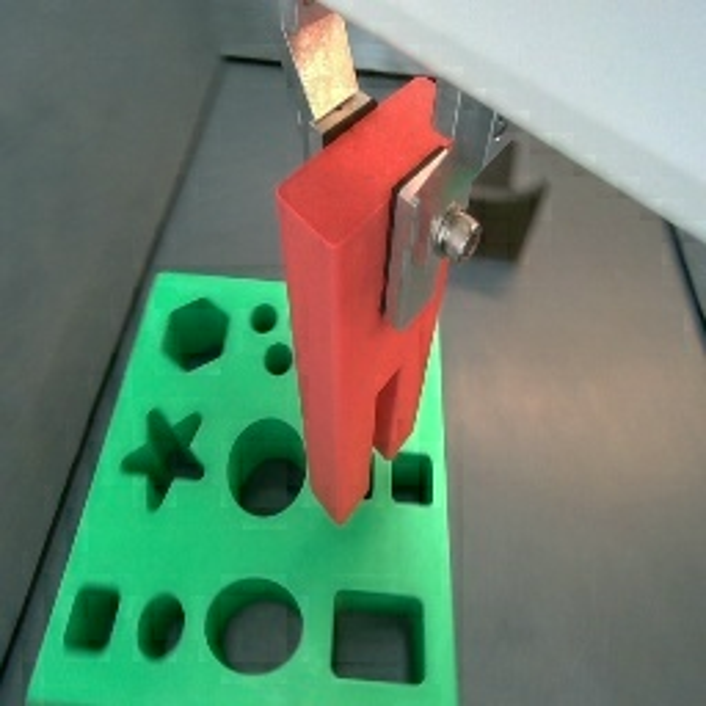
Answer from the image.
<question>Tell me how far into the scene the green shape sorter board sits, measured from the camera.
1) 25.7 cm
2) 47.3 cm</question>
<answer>1)</answer>
